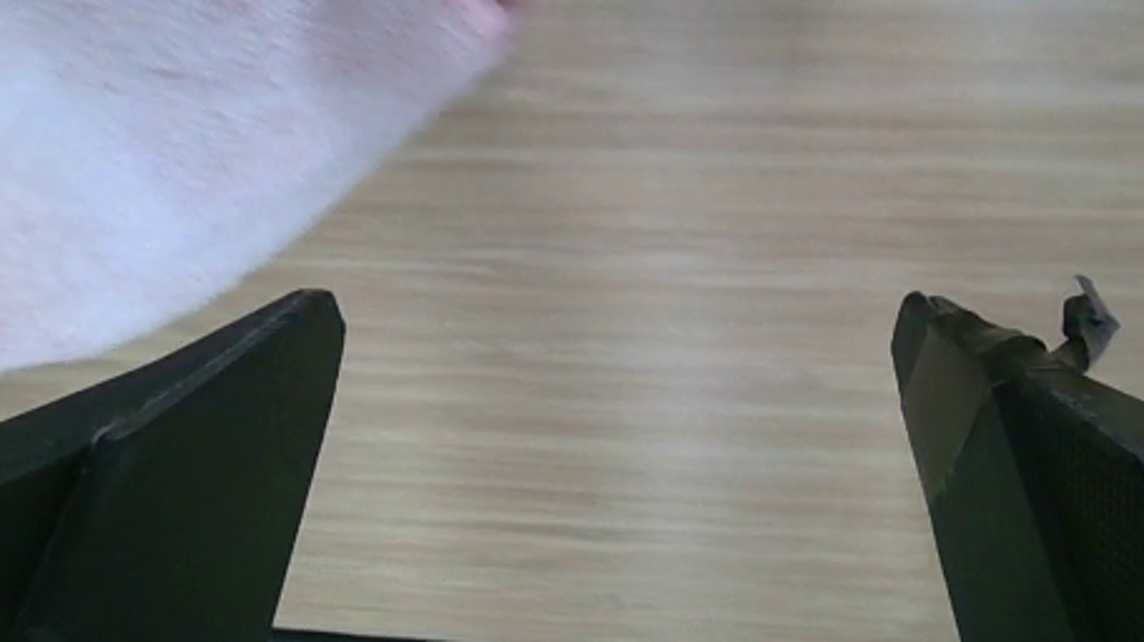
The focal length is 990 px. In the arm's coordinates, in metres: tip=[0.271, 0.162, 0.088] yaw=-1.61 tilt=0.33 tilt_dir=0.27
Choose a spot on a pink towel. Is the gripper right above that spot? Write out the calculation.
Pink towel: at (121, 51)
Going straight down, the gripper lands at: (655, 90)
Offset right in the image ~ -0.097 m
Offset up in the image ~ 0.020 m
Image right, in the arm's axes = (cos(yaw), sin(yaw)) = (cos(-1.61), sin(-1.61)) = (-0.039, -0.999)
Image up, in the arm's axes = (-sin(yaw), cos(yaw)) = (0.999, -0.039)
Move = offset right * image right + offset up * image up = -0.097 * (-0.039, -0.999) + 0.020 * (0.999, -0.039) = (0.024, 0.096) m
Goal = tip + move = (0.271, 0.162) + (0.024, 0.096) = (0.295, 0.258) m
Distance to move = sqrt(0.024**2 + 0.096**2) = 0.099 m
Lined up (within 0.02 m)? 0.099 >= 0.02, so no
